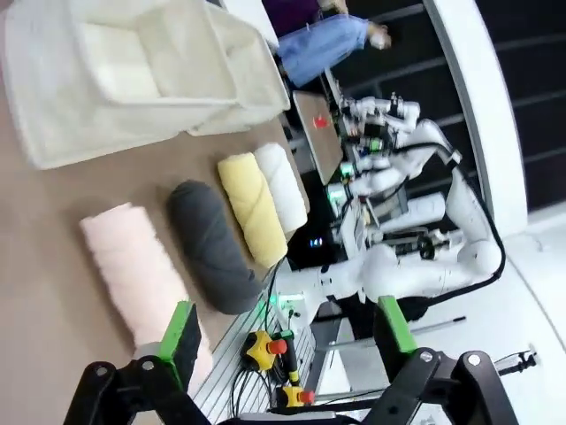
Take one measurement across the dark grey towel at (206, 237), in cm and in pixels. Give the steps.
Actual size ≈ 20.6 cm
Edges: (181, 184), (242, 312)
Apparent size = √((242 - 181)² + (312 - 184)²) = 142 px
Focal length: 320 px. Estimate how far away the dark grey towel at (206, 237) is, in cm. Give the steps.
Distance from the camera = focal length · actual size / apparent size = 320 · 20.6 / 142 = 46.4 cm
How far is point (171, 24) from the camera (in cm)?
43.5
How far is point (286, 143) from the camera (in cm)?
105.7
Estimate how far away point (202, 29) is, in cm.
43.6
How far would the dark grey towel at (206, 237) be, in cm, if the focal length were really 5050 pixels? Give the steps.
Distance from the camera = focal length · actual size / apparent size = 5050 · 20.6 / 142 = 732.6 cm
